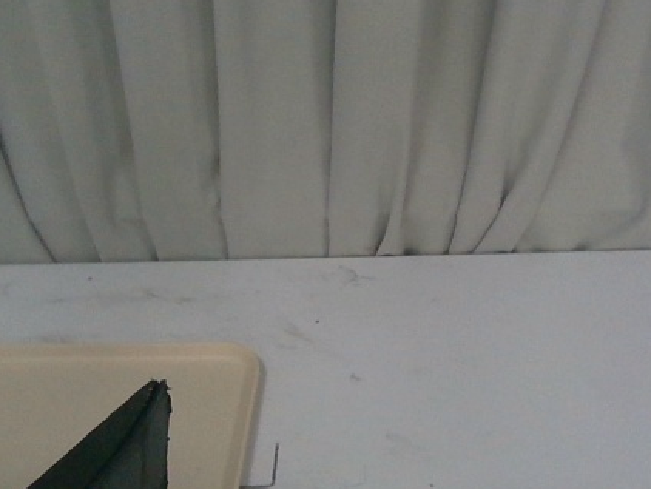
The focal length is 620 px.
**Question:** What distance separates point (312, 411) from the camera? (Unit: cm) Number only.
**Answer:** 45.6

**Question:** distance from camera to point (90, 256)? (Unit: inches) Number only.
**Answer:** 25.1

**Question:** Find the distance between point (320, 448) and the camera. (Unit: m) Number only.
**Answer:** 0.425

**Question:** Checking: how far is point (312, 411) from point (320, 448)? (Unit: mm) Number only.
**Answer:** 36

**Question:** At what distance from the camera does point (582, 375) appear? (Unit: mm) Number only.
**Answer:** 481

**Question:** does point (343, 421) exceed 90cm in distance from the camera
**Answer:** no

